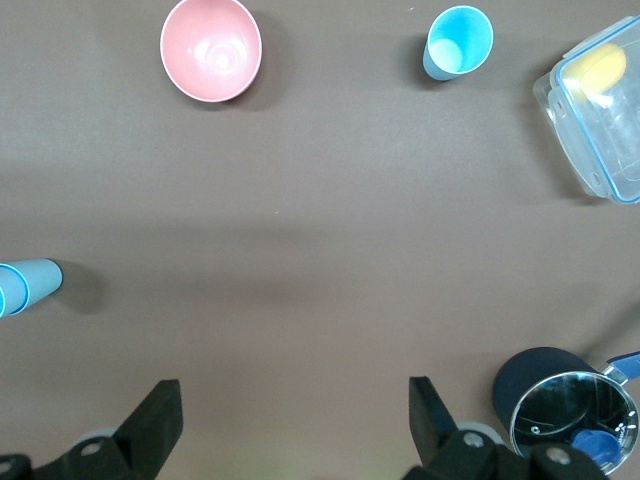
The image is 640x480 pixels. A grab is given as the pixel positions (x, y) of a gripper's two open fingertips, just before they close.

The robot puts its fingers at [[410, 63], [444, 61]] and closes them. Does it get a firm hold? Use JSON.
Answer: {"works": false, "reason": "slips"}

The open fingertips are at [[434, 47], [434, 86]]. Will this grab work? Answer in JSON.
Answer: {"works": true}

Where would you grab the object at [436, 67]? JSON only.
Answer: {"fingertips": [[426, 77], [441, 61]]}

